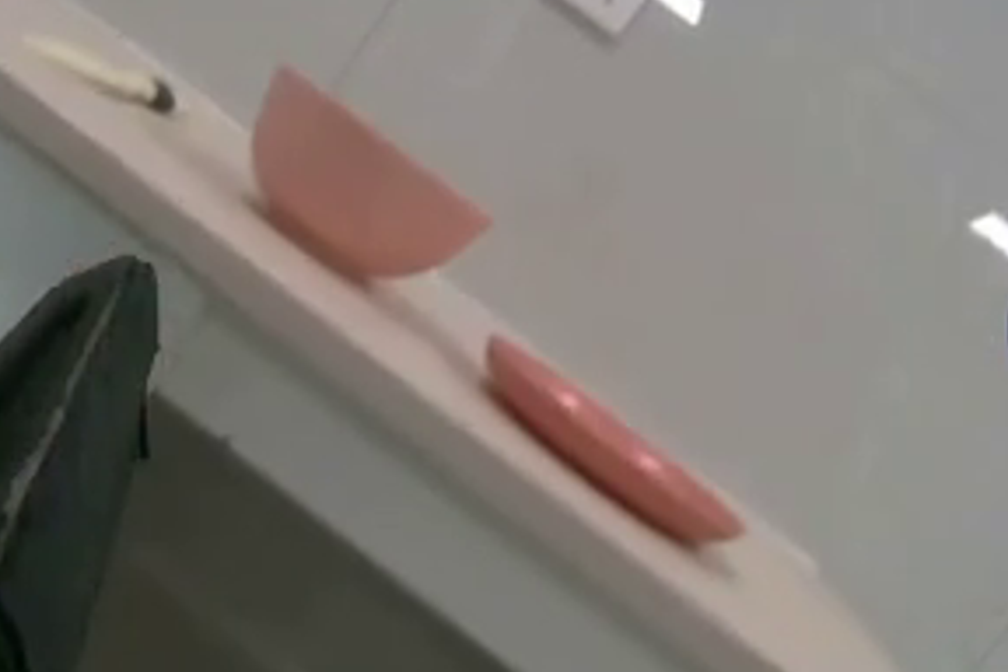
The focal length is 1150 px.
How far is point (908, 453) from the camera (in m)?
1.005
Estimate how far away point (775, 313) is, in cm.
101.7
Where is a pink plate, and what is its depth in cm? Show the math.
Pixel: (649, 484)
Edges: (488, 358), (722, 542)
Size in the image = √((722 - 488)² + (542 - 358)²) = 298 px
True size ≈ 14.9 cm
Distance from the camera = focal length · true size / size in the image = 1150 · 14.9 / 298 = 57.5 cm
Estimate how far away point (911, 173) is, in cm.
100.1
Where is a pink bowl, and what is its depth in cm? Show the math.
Pixel: (362, 208)
Edges: (257, 127), (439, 263)
Size in the image = √((439 - 257)² + (263 - 127)²) = 227 px
True size ≈ 12.1 cm
Distance from the camera = focal length · true size / size in the image = 1150 · 12.1 / 227 = 61.3 cm
